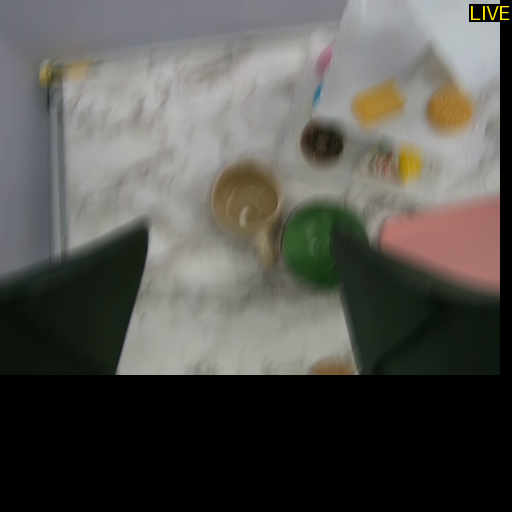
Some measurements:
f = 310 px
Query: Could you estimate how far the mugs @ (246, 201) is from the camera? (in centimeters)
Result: 44.4 cm from the camera.
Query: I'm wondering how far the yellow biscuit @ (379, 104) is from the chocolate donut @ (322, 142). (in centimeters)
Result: Close to 12.0 cm.
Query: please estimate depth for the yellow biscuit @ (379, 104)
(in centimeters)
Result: 35.5 cm.
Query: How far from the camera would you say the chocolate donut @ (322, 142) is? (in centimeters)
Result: Estimated at 46.4 cm.
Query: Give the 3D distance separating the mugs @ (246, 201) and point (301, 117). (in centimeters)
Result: About 16.2 cm apart.
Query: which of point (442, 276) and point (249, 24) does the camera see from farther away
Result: The farther one is point (249, 24).
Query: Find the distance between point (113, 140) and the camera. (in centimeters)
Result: Depth: 47.6 cm.
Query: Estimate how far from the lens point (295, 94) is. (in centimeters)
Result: Looks like 49.8 cm.
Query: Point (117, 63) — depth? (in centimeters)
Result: Estimated at 51.4 cm.
